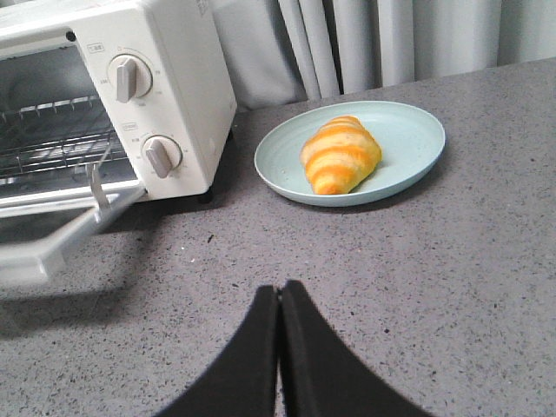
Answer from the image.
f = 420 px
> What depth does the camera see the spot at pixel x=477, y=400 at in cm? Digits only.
24
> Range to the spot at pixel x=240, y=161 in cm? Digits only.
52
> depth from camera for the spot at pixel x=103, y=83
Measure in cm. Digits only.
37
